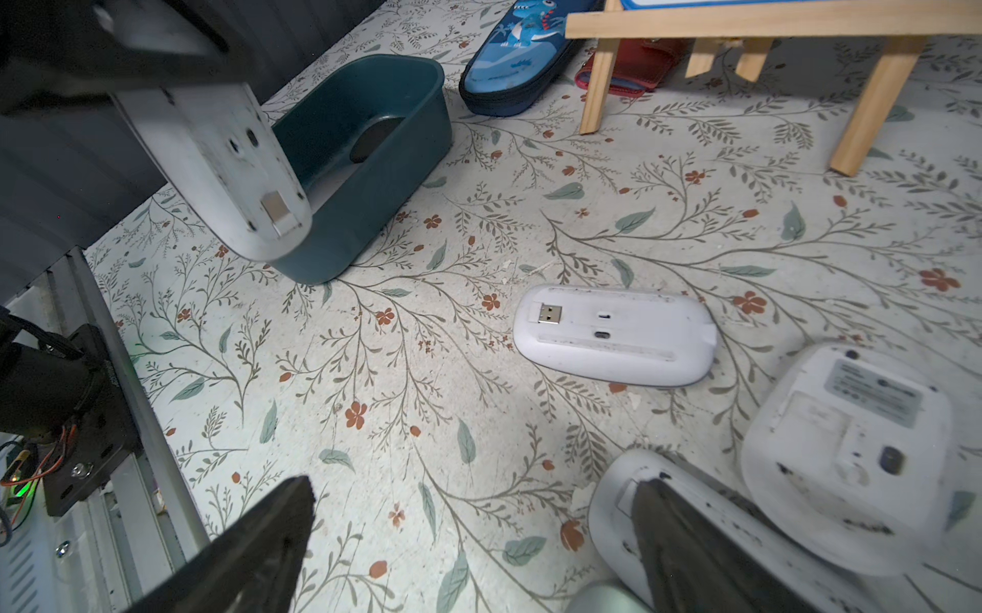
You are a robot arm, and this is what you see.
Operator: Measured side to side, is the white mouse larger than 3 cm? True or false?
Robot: True
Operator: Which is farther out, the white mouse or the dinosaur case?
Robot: The dinosaur case
